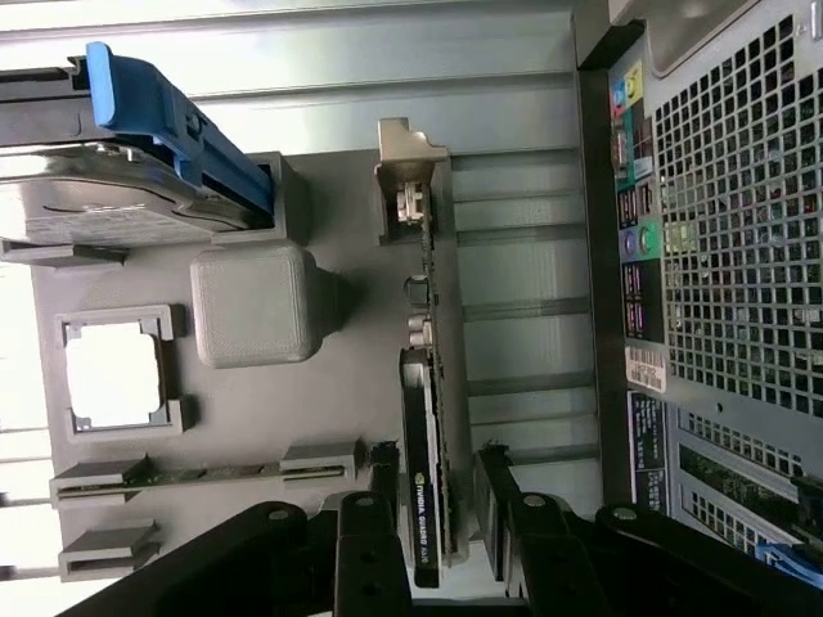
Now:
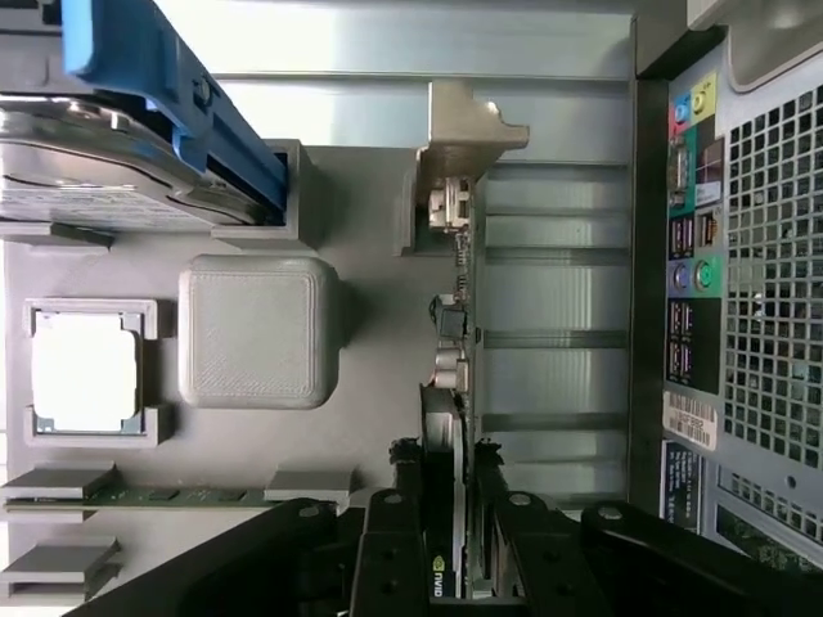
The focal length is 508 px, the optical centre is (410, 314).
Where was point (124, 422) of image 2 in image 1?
[151, 414]
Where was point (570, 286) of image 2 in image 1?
[536, 260]
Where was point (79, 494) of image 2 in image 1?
[119, 479]
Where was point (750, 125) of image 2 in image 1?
[668, 105]
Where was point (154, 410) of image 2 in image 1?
[177, 402]
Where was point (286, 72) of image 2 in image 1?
[265, 92]
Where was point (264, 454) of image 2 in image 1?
[275, 433]
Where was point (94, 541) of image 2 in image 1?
[135, 524]
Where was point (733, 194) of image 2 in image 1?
[661, 166]
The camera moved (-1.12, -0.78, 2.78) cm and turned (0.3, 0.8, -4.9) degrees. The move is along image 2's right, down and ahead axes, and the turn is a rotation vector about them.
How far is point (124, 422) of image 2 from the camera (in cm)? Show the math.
Match in image 1: (151, 414)
Lens distortion: small
Without the rotation = (151, 414) rotated by (-0.3, -0.8, 4.9) degrees = (134, 395)
Shift in y = 395 - 422 = -27 px
Pixels from centre = 395 - 314 = 81 px
Depth = (focal length * move down - pixels from centre * move ahead) / shift = (508 * (-0.78) - 81 * 2.78) / (-27) = (-396.24 - 225.18) / (-27) = -621.42 / (-27) = 23.0 cm
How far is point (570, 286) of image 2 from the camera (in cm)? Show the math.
Match in image 1: (536, 260)
Lens distortion: small
Without the rotation = (536, 260) rotated by (-0.3, -0.8, 4.9) degrees = (532, 273)
Shift in x = 532 - 570 = -38 px
Pixels from centre = 532 - 410 = 122 px
Depth = (focal length * move right - pixels from centre * move ahead) / shift = (508 * (-1.12) - 122 * 2.78) / (-38) = (-568.96 - 339.16) / (-38) = -908.12 / (-38) = 23.9 cm
